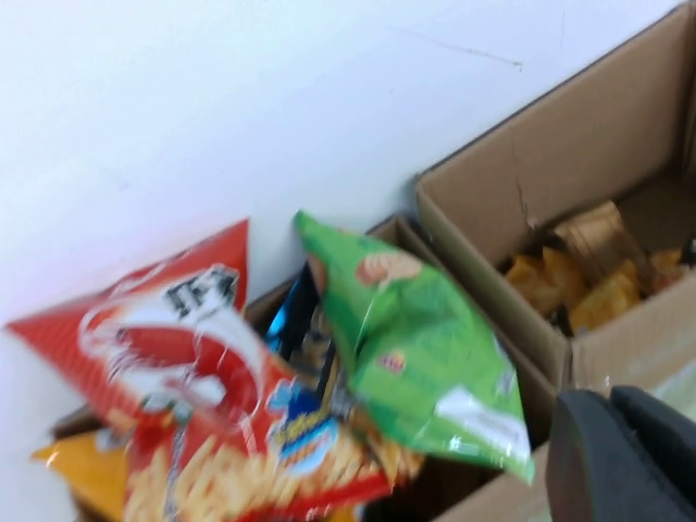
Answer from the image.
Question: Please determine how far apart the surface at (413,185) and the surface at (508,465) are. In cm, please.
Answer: 22.8 cm.

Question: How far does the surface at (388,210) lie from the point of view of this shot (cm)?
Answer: 52.9 cm.

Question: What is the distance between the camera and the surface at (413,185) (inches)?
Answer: 20.5 in.

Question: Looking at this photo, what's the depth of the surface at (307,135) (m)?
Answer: 0.439 m.

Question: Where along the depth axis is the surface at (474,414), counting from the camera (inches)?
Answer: 15.4 in.

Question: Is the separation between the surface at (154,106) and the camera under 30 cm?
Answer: No.

